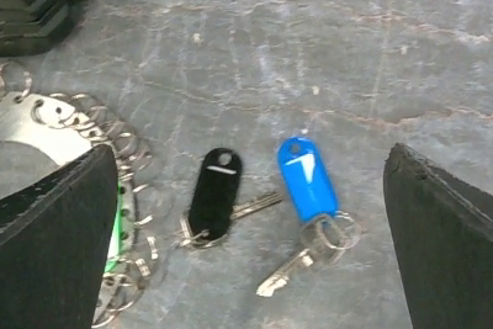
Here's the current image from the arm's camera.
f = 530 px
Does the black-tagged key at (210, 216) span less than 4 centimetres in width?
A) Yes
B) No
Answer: A)
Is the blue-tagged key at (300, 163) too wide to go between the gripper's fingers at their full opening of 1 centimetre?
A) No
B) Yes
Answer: B)
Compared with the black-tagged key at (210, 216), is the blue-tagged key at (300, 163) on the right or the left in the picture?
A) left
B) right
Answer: B)
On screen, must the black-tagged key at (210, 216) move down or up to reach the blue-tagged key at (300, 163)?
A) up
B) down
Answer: A)
